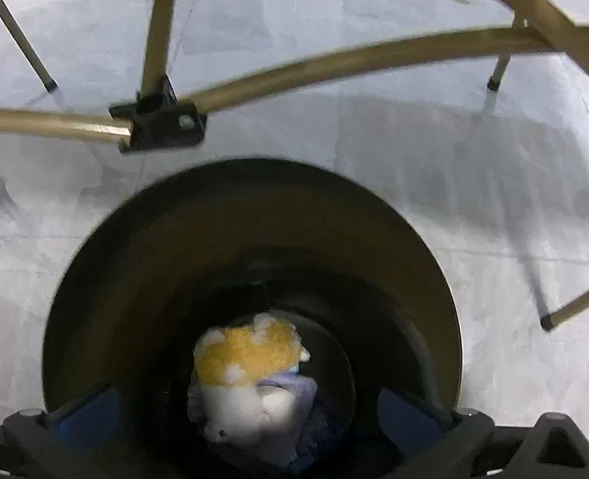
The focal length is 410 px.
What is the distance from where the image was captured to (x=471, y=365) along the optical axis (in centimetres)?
44.2

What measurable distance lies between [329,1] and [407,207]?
50.8cm

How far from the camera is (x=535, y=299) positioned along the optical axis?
0.477m

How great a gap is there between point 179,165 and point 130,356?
35.7 cm

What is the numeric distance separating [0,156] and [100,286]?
58.8 cm

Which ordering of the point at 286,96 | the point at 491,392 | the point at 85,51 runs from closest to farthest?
the point at 491,392 → the point at 286,96 → the point at 85,51

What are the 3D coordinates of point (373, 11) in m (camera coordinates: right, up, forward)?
(0.170, 0.466, 0.734)

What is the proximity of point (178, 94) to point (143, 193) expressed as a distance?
1.557 feet

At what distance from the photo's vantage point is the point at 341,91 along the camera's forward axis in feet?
2.050

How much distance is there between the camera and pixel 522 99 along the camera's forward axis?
63.7cm

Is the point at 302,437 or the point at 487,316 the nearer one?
the point at 302,437

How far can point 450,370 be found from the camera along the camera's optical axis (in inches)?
7.37

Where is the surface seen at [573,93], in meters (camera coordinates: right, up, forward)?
(0.579, 0.317, 0.661)

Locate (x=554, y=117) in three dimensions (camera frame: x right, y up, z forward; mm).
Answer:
(483, 238, 624)

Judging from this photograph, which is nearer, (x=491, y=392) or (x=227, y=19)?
(x=491, y=392)

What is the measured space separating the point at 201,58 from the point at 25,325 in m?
0.526

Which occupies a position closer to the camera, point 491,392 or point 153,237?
point 153,237

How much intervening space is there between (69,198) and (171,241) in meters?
0.389

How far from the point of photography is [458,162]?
567 mm

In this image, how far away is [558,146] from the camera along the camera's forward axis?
59.3 centimetres

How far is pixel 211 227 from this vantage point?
271 mm

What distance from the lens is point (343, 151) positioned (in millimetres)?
572

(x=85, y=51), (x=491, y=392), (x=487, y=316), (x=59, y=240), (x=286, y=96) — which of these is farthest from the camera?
(x=85, y=51)
